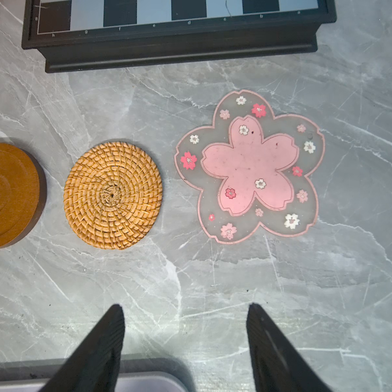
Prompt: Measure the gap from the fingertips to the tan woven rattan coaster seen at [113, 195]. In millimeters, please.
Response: About 165 millimeters straight-line.

